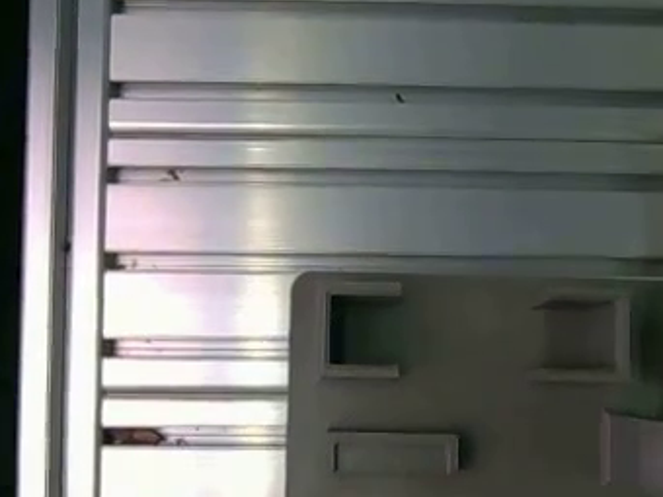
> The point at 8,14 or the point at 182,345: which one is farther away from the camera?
the point at 8,14
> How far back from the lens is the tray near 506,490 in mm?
332 mm
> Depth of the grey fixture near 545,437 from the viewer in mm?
334 mm
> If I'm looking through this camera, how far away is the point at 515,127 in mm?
366 mm
